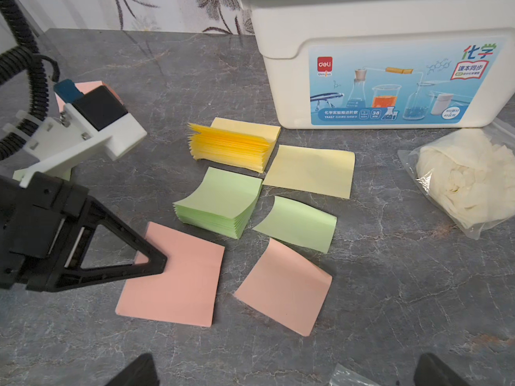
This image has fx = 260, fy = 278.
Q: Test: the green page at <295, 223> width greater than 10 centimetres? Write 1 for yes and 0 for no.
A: 0
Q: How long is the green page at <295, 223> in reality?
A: about 7.6 centimetres
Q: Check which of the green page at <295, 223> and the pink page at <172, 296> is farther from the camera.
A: the green page
